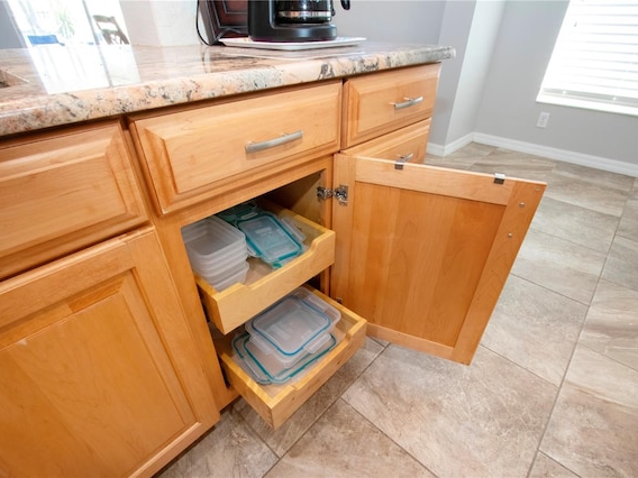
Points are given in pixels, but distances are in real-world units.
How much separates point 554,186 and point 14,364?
2632 mm

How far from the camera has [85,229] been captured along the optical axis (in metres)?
0.45

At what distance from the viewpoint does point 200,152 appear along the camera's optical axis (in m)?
0.52

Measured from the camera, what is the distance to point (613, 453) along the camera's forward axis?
840mm

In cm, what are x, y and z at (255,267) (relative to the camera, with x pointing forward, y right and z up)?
(89, -18, -8)

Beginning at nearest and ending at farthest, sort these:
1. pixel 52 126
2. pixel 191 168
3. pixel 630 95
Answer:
pixel 52 126
pixel 191 168
pixel 630 95

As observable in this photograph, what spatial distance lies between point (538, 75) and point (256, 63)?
8.47ft

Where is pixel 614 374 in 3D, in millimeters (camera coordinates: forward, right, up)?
(1035, 960, -439)

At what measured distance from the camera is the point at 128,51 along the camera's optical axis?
848 mm

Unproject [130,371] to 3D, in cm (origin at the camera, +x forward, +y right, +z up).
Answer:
(58, -34, -24)

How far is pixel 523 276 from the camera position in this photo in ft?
4.71

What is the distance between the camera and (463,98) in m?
2.36

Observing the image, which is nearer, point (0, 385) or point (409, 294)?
point (0, 385)

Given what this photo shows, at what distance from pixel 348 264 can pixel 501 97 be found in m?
2.41

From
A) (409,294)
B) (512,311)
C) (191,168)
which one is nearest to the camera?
(191,168)

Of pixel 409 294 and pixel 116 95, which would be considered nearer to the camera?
pixel 116 95

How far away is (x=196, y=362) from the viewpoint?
69 cm

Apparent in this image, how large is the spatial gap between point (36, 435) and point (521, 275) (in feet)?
5.45

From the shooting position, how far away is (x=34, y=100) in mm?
366

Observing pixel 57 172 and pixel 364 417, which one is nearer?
pixel 57 172

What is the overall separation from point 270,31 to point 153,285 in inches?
24.8

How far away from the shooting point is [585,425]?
90 cm

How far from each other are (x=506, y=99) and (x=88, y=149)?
2.93 meters
